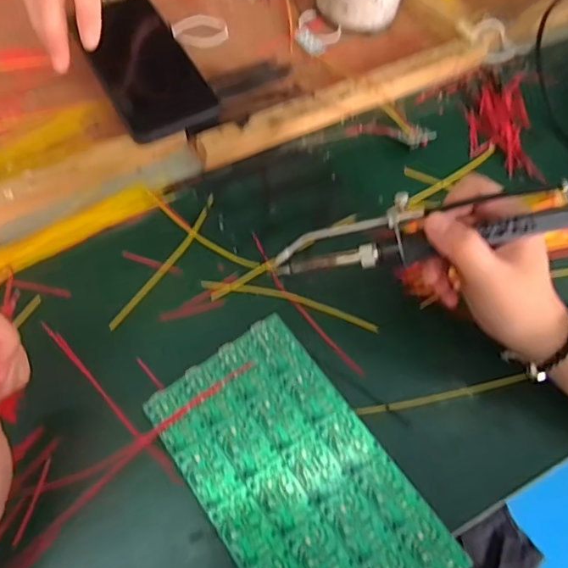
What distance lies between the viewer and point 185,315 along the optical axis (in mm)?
363

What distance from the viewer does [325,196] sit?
41.9 centimetres

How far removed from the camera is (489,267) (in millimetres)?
296

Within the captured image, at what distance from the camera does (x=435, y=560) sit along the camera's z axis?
306 millimetres

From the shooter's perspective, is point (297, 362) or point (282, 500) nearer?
point (282, 500)

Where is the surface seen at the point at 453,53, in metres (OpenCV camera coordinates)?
(0.158, -0.214, 0.472)

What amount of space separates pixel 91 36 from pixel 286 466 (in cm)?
34.4

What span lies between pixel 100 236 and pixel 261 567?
0.240 metres

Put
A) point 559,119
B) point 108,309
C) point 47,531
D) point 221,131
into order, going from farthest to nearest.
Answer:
point 559,119, point 221,131, point 108,309, point 47,531

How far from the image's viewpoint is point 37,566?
29.4 centimetres

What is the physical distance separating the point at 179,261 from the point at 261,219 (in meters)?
0.073

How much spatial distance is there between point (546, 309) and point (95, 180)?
0.321m

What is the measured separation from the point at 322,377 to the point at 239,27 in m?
0.355

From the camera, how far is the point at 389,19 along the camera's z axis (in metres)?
0.489

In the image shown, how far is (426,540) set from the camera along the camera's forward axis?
1.014ft

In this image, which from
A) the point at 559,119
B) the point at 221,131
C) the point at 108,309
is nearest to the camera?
the point at 108,309

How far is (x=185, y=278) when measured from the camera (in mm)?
372

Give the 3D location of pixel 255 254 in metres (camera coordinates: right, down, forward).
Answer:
(-0.022, -0.023, 0.386)

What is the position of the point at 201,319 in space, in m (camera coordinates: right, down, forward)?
(-0.058, 0.024, 0.364)

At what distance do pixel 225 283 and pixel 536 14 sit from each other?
0.405 meters

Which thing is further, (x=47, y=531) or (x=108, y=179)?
(x=108, y=179)

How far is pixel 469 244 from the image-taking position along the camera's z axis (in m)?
0.290

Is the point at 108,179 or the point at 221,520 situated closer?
the point at 221,520
